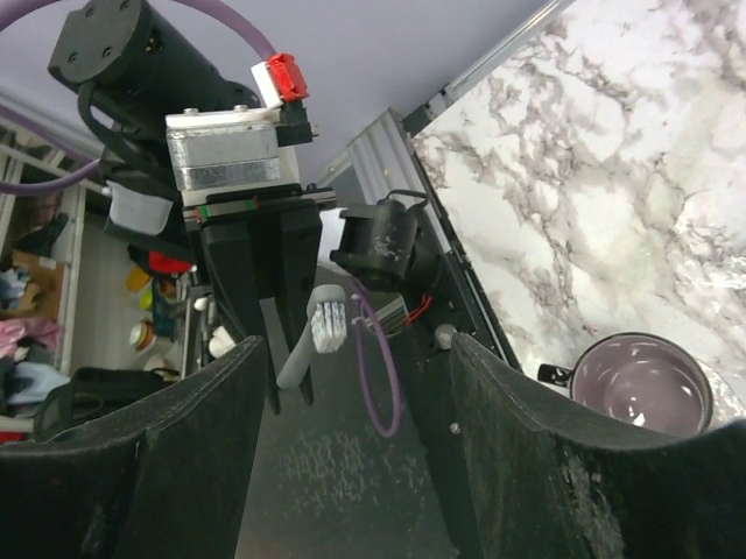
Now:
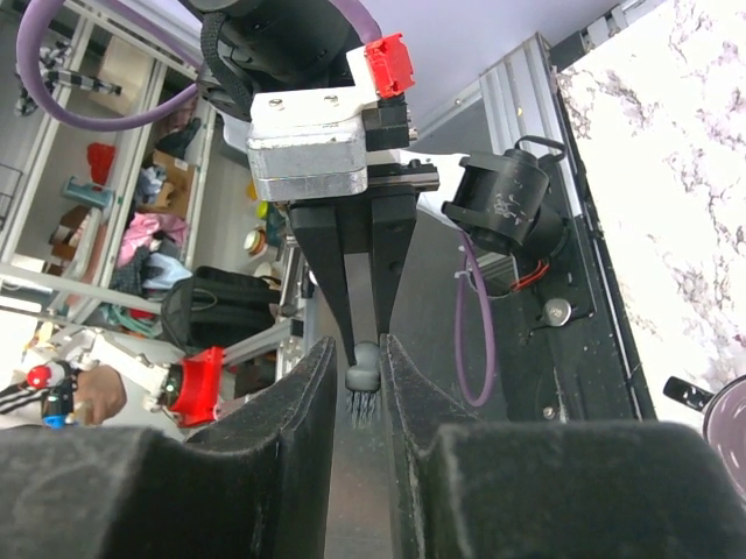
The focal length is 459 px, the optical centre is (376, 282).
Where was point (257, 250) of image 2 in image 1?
[144, 344]
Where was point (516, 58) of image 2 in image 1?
[376, 129]
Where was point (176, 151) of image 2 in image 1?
[41, 250]
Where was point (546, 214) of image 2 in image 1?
[421, 253]
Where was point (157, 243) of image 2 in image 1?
[24, 351]
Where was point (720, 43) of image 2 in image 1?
[525, 107]
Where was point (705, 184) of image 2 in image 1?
[537, 212]
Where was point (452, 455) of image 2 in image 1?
on the gripper
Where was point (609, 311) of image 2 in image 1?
[487, 327]
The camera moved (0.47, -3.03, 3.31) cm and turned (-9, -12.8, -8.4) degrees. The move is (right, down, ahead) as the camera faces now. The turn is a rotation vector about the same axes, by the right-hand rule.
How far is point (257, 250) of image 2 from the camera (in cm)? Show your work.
Same point in image 1: (144, 344)
Lens distortion: small
With the camera's turn undone = (144, 344) rotated by (9, 12.8, 8.4) degrees = (261, 245)
Shift in y = 245 − 250 = -5 px, too small to triangulate
Depth by eye ≈ 237.1 cm
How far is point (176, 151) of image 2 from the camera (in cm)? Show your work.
Same point in image 1: (41, 250)
Lens distortion: small
With the camera's turn undone = (41, 250) rotated by (9, 12.8, 8.4) degrees = (183, 147)
Shift in x = 183 − 176 = 7 px, too small to triangulate
Depth by eye ≈ 231.8 cm
